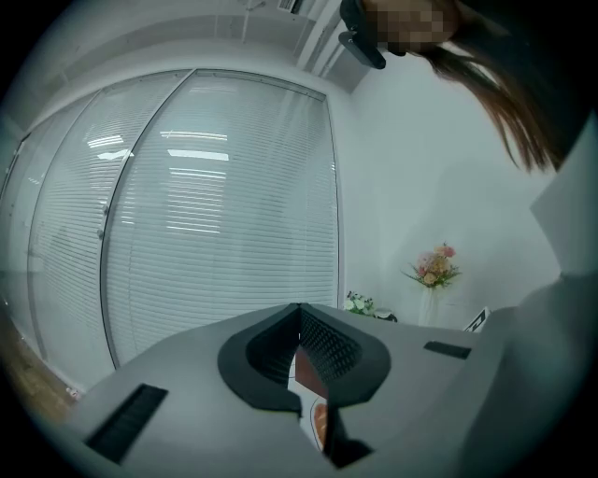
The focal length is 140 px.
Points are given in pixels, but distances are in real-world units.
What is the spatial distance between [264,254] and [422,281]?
1.971 feet

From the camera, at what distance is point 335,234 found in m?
0.672

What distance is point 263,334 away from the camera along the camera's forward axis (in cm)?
6.6

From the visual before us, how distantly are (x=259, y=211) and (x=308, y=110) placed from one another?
0.819 m

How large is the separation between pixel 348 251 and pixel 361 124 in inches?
41.80

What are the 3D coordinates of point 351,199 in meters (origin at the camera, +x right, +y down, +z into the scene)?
(0.283, -0.201, 0.717)

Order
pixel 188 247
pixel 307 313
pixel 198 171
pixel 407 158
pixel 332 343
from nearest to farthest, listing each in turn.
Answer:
pixel 332 343, pixel 307 313, pixel 188 247, pixel 198 171, pixel 407 158

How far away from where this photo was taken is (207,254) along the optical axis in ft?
1.548

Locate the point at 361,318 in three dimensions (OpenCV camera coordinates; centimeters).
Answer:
(3.9, 5.2, 7.8)

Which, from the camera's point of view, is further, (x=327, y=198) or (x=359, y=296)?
(x=327, y=198)

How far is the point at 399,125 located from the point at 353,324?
1072 mm

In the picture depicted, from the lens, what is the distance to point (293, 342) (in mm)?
93

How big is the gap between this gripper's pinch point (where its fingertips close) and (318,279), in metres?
0.529

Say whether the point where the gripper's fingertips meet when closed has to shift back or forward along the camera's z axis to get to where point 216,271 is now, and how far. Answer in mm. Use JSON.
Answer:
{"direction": "forward", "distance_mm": 365}

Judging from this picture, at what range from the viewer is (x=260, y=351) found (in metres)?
0.061

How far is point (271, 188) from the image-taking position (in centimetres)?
59.8

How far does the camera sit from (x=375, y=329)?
6.4cm

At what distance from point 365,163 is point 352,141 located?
18.6 centimetres

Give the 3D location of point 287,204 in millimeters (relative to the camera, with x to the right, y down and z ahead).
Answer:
(-52, -141, 614)

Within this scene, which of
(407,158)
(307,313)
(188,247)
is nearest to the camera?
(307,313)

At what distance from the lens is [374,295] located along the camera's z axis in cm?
67.7

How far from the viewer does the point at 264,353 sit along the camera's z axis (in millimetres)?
64

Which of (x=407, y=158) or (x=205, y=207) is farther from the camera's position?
(x=407, y=158)

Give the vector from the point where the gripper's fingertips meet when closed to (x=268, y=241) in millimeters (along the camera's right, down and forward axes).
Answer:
(-131, -34, 453)

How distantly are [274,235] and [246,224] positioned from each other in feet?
0.400

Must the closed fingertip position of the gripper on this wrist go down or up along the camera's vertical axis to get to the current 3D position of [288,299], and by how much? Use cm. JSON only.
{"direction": "down", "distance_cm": 20.8}

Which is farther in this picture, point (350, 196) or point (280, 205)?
point (350, 196)
